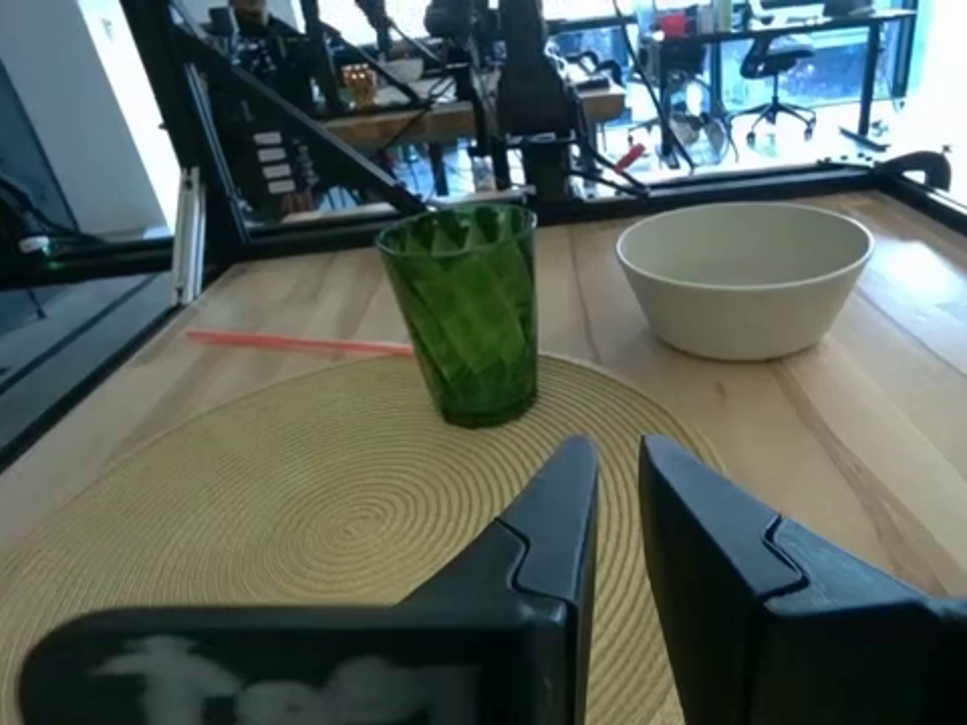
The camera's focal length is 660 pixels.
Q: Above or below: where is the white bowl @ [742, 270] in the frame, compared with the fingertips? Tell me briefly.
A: In the frame, the white bowl @ [742, 270] is above the fingertips.
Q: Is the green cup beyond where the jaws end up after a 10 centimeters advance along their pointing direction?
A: Yes
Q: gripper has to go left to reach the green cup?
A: Yes
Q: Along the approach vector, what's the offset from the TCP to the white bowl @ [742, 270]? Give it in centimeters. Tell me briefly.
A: 41.3 centimeters along the approach axis.
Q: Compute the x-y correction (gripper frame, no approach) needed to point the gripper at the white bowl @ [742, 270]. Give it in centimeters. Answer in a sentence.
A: You'd move 12.6 centimeters to the right and 6.2 centimeters down.
